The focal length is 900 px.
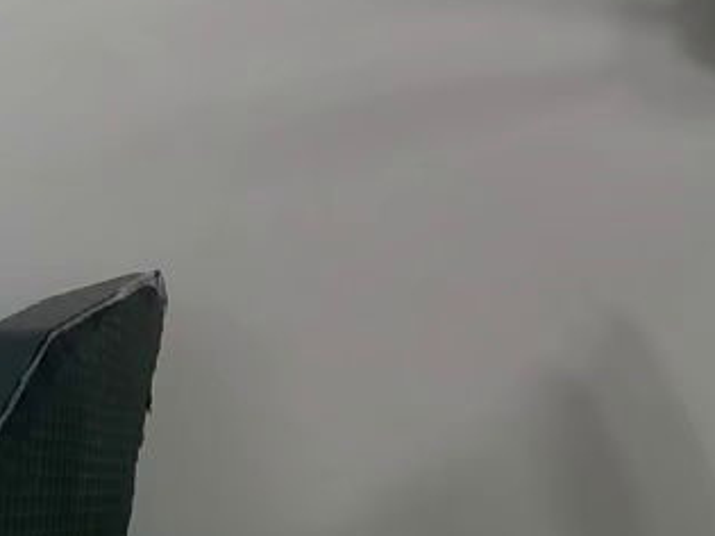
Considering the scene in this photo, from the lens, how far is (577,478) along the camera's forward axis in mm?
119

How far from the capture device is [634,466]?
120 mm

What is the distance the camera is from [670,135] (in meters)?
0.155

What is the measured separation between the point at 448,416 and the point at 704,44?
9.5 centimetres

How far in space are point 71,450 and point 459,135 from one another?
0.326ft

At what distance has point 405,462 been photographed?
12.2 cm

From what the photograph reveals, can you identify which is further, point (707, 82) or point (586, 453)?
point (707, 82)

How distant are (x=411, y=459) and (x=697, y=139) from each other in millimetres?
78

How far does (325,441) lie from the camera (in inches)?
4.82

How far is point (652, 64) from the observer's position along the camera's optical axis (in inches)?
6.55

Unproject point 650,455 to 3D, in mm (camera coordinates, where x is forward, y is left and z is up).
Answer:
(120, -39, -25)

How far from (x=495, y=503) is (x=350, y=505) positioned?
0.062ft

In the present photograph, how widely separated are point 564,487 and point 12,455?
7.6 centimetres

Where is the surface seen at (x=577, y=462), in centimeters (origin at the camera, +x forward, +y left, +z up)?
(12.1, -3.0, -2.6)

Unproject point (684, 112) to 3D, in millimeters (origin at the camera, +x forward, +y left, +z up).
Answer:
(158, -59, 28)

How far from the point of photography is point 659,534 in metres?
0.114

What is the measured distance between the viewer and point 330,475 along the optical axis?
0.119 m

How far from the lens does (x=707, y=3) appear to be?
6.97 inches

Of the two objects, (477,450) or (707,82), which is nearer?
(477,450)
